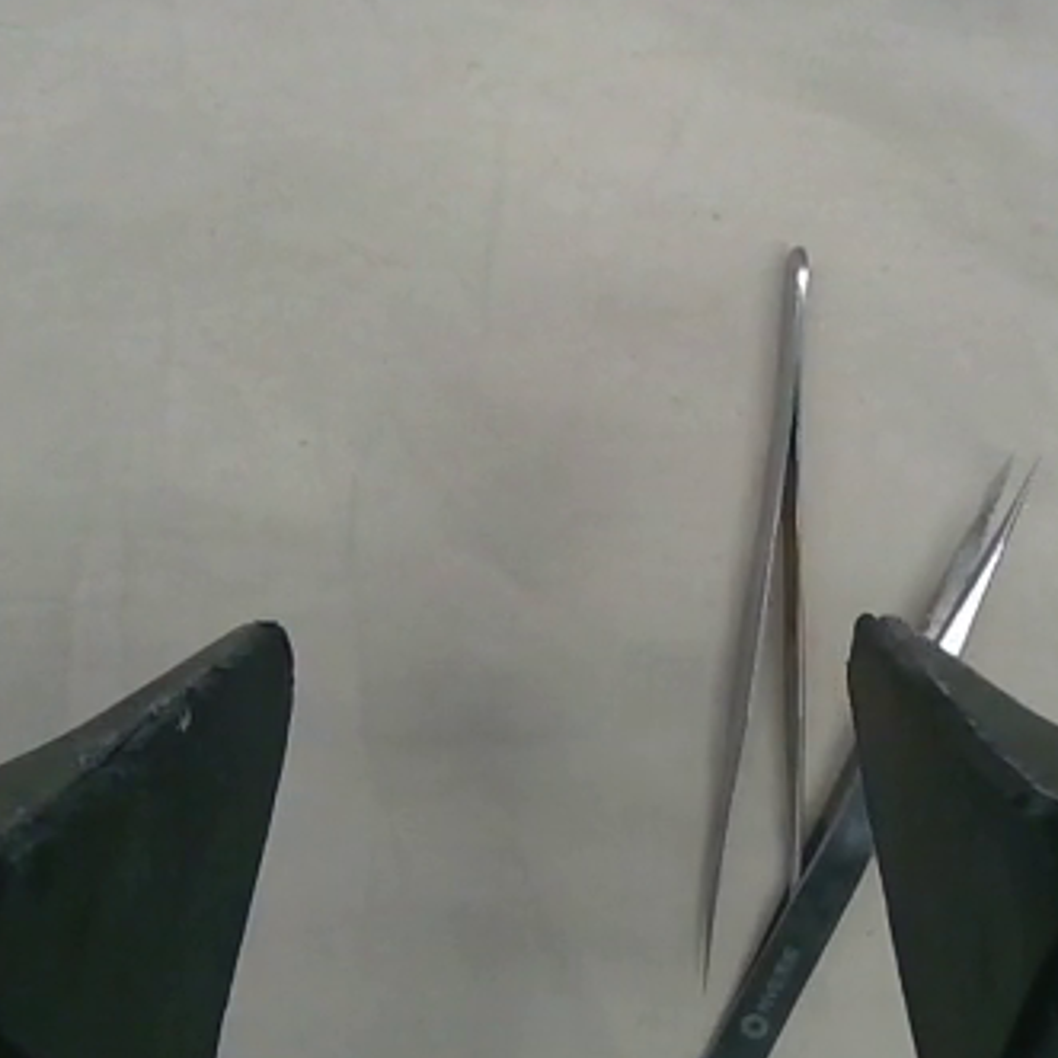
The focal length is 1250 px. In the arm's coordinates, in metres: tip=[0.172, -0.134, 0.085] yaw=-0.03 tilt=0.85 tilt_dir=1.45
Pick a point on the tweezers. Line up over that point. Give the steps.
Tweezers: at (835, 858)
Where the gripper would land: (547, 586)
Error right in the image ≈ 0.052 m
Error up in the image ≈ -0.050 m
Image right, in the arm's axes = (cos(yaw), sin(yaw)) = (cos(-0.03), sin(-0.03)) = (1.000, -0.030)
Image up, in the arm's axes = (-sin(yaw), cos(yaw)) = (0.030, 1.000)
Move = error right × image right + error up × image up = 0.052 × (1.000, -0.030) + (-0.050) × (0.030, 1.000) = (0.050, -0.052) m
Target = tip + move = (0.172, -0.134) + (0.050, -0.052) = (0.222, -0.186) m
Length of the move = √(0.050² + (-0.052)²) = 0.072 m
Lined up to begin with (within 0.02 m)? 0.072 ≥ 0.02, so no
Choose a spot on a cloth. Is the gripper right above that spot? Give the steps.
Cloth: at (359, 65)
Where the gripper would land: (547, 586)
Error right in the image ≈ -0.033 m
Error up in the image ≈ 0.089 m
Image right, in the arm's axes = (cos(yaw), sin(yaw)) = (cos(-0.03), sin(-0.03)) = (1.000, -0.030)
Image up, in the arm's axes = (-sin(yaw), cos(yaw)) = (0.030, 1.000)
Move = error right × image right + error up × image up = -0.033 × (1.000, -0.030) + 0.089 × (0.030, 1.000) = (-0.030, 0.090) m
Target = tip + move = (0.172, -0.134) + (-0.030, 0.090) = (0.142, -0.044) m
Length of the move = √((-0.030)² + 0.090²) = 0.095 m
Lined up (within 0.02 m)? 0.095 ≥ 0.02, so no
